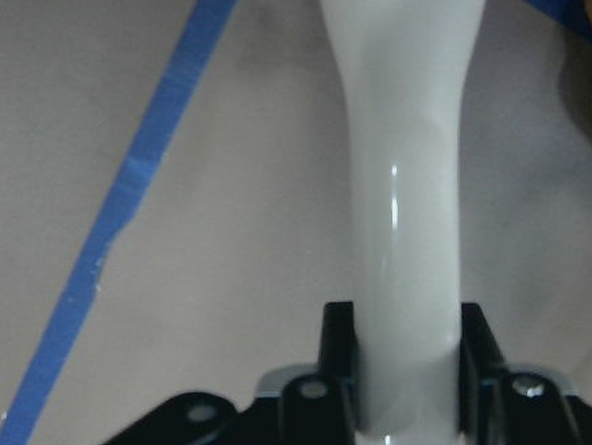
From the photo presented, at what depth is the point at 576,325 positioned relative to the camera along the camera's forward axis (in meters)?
0.245

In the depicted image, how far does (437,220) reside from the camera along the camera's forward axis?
132 millimetres

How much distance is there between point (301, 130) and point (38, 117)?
3.01 inches

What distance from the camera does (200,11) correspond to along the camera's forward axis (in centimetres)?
18.2

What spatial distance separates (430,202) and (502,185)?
3.76 inches

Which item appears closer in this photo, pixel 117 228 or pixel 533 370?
pixel 533 370

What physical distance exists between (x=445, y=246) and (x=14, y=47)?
0.429 feet

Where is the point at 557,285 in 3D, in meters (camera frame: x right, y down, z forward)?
(0.101, 0.024, 0.236)

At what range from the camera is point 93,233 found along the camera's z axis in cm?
20.5

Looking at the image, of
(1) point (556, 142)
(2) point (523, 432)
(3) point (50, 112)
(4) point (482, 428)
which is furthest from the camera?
(1) point (556, 142)

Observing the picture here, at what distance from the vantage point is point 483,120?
8.10 inches

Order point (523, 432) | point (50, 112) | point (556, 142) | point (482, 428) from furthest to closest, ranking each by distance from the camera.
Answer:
point (556, 142), point (50, 112), point (482, 428), point (523, 432)

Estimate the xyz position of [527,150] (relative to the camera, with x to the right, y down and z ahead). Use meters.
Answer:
(0.081, -0.025, 0.212)

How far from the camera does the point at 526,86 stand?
203mm

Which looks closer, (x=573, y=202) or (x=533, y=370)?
(x=533, y=370)

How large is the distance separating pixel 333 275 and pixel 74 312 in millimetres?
86

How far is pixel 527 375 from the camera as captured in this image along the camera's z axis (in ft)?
0.365

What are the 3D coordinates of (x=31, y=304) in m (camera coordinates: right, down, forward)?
(-0.084, 0.026, 0.211)

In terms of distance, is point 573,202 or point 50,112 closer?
point 50,112

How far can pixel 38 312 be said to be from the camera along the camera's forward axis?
212mm

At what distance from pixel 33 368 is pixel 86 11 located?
0.118m

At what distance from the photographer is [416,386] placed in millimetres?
135

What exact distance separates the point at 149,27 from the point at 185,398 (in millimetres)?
115
